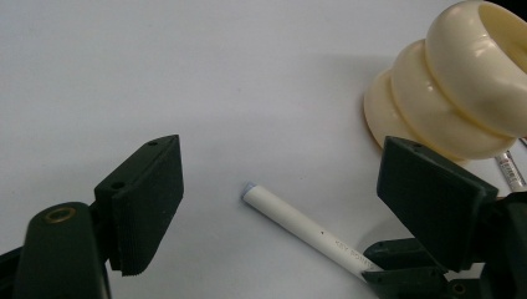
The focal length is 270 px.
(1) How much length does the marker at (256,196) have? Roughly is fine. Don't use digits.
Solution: Nine centimetres.
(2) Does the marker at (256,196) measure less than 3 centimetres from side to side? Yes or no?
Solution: Yes.
